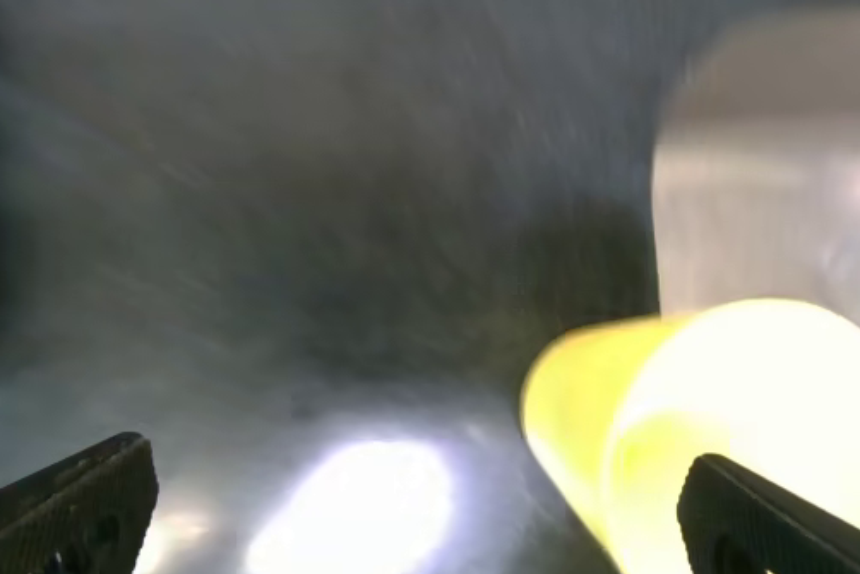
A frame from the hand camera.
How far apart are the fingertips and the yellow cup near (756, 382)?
I estimate 9.7 cm.

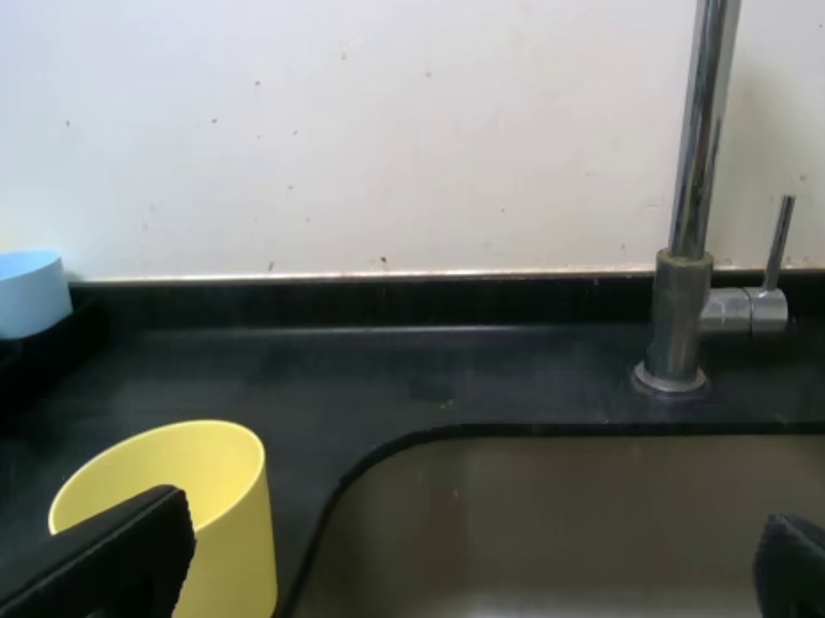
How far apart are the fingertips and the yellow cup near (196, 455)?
I estimate 20.9 cm.

